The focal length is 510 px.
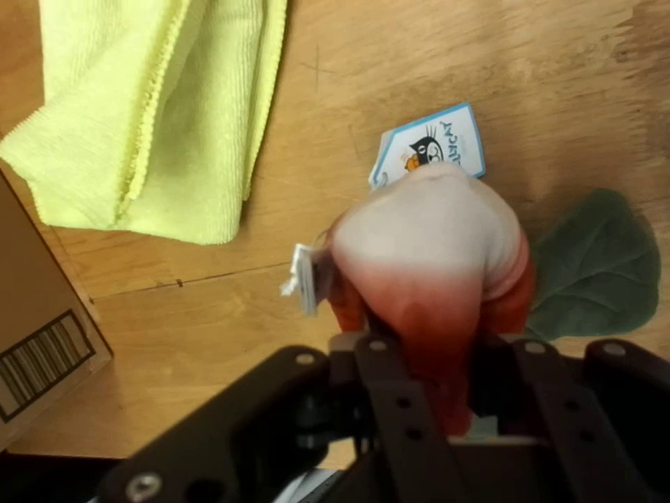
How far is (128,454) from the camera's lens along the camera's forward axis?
424 mm

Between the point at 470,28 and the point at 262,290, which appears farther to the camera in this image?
the point at 262,290

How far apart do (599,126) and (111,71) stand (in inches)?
8.01

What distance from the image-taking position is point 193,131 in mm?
238

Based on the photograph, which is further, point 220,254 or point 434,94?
point 220,254

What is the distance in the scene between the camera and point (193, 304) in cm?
32.9

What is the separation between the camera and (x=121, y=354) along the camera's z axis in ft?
1.234

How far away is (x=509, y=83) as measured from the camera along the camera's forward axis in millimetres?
211

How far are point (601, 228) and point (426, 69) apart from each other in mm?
98

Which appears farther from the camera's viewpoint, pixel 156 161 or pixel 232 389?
pixel 156 161

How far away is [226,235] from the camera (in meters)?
0.266

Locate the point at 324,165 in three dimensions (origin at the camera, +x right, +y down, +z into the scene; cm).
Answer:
(-0.5, -4.3, 25.6)

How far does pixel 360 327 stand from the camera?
15.3cm

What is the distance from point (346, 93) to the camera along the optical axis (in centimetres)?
23.7

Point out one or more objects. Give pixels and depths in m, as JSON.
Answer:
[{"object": "folded yellow towel", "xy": [145, 126], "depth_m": 0.199}]

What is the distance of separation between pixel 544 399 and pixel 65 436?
47.0 centimetres

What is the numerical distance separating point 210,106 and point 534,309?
0.567 ft

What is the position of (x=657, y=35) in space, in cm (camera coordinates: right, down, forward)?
(11.5, -7.7, 18.8)
